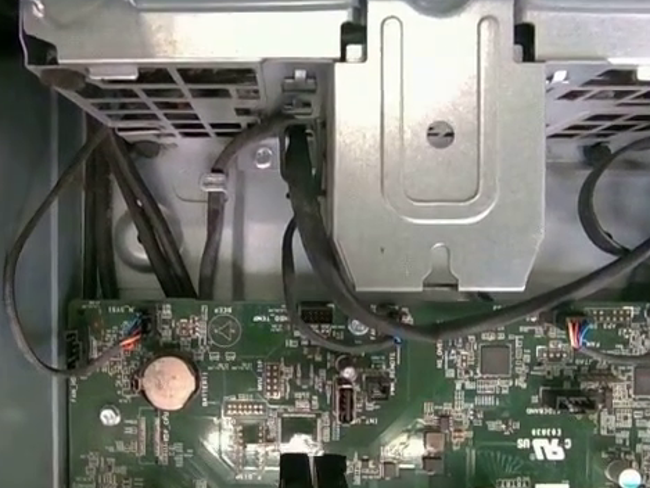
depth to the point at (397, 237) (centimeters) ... 13
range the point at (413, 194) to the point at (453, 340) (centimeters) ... 10
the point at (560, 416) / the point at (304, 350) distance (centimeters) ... 10
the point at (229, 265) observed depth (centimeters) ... 22
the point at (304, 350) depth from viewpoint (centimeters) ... 21
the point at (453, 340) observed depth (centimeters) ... 21
